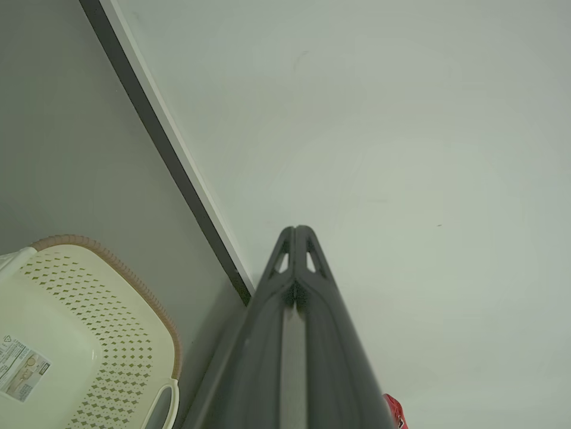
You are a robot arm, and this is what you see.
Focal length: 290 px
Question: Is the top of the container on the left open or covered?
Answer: Open

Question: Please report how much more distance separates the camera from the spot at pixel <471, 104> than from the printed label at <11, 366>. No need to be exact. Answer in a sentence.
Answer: The depth of the spot at pixel <471, 104> minus the depth of the printed label at <11, 366> comes out to 117mm.

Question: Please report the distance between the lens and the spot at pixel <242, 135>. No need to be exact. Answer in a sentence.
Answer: The distance from the camera to the spot at pixel <242, 135> is 625mm.

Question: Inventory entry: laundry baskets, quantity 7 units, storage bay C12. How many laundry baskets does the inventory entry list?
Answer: 7 units

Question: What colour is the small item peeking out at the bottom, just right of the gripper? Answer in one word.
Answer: Red

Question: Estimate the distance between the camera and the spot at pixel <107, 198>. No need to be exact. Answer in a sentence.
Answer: The estimated depth of the spot at pixel <107, 198> from the camera is 537mm.

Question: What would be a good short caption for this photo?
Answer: Gripper near a perforated plastic basket

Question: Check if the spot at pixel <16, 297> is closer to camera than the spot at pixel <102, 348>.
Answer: Yep

